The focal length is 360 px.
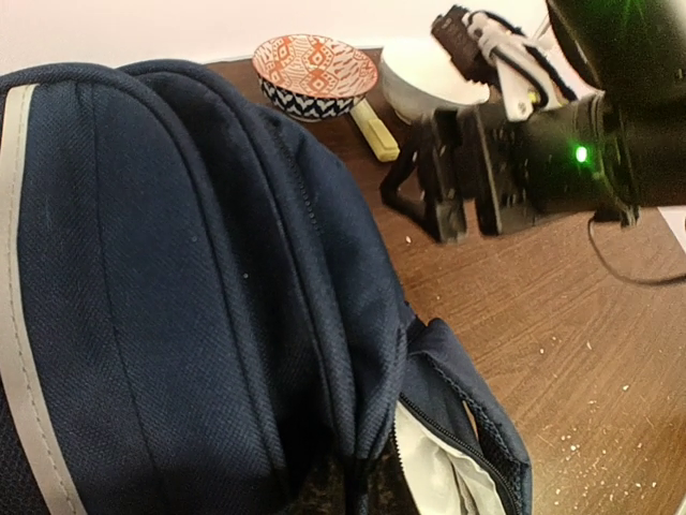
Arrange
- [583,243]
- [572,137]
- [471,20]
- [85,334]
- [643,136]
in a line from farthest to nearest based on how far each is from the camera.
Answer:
[583,243], [471,20], [572,137], [643,136], [85,334]

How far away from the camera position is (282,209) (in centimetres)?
8.1

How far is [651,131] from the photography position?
0.10 metres

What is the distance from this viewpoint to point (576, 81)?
0.56 m

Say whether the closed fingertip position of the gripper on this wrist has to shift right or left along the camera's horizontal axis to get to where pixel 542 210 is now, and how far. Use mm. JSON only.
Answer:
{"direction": "right", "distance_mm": 97}

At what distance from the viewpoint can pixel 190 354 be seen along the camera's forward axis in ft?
0.24

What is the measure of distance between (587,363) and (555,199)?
21.7 cm

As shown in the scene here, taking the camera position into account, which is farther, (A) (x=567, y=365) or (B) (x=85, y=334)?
(A) (x=567, y=365)

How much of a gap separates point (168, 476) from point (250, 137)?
0.277ft

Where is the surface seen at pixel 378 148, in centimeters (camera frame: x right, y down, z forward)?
(2.5, -11.1, 32.0)

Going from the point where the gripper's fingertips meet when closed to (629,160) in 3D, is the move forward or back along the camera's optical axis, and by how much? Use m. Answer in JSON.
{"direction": "forward", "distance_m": 0.019}

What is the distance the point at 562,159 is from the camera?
138mm

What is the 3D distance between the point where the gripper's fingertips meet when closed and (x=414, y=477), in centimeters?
11.6

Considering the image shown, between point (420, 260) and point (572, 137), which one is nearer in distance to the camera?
point (572, 137)

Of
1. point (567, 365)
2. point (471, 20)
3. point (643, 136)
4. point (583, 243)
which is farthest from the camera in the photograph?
point (583, 243)

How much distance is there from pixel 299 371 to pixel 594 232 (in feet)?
1.42

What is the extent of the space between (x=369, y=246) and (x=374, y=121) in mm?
279

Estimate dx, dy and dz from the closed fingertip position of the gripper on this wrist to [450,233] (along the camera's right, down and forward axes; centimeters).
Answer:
(4.9, -7.1, 8.5)

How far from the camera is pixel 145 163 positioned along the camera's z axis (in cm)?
7.8

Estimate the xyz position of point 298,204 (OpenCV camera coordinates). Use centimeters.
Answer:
(-1.2, -1.5, 8.2)

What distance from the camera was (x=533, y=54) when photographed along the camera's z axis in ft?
0.54

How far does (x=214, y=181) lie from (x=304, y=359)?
0.05 m

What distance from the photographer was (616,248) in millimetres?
374

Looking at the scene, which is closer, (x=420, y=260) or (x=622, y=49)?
(x=622, y=49)

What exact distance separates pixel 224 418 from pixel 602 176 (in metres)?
0.16

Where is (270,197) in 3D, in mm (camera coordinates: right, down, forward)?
(-19, -16, 81)

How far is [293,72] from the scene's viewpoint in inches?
13.34
